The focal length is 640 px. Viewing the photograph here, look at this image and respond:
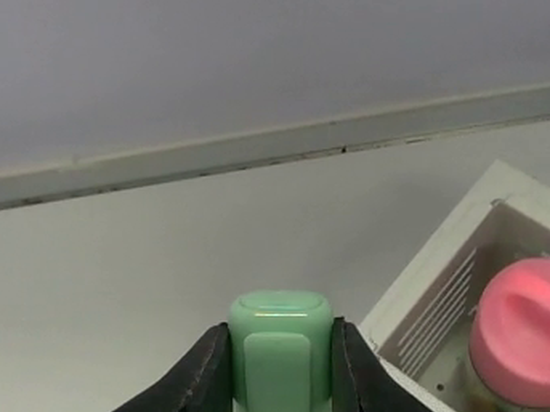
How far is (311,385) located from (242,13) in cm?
27.4

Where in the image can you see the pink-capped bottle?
(544, 324)

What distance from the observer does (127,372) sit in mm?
365

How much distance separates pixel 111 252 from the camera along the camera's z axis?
16.12 inches

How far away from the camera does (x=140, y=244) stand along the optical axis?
0.408m

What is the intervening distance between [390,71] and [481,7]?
0.224ft

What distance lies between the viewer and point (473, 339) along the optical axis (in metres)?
0.197

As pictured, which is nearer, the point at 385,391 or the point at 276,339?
the point at 385,391

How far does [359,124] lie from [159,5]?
0.484 feet

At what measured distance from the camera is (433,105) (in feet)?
1.401

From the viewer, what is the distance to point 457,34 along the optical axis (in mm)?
387

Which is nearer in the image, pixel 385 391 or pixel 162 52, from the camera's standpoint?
pixel 385 391

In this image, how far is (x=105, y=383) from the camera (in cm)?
36.5

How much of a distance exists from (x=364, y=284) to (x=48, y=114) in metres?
0.237

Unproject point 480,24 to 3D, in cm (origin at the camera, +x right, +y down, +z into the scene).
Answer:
(12.3, -10.8, 38.1)

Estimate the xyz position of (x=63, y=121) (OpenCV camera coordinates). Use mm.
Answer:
(-142, -56, 439)

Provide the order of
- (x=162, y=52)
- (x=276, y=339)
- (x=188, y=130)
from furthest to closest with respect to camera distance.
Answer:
(x=188, y=130), (x=162, y=52), (x=276, y=339)

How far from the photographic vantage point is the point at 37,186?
1.513 feet
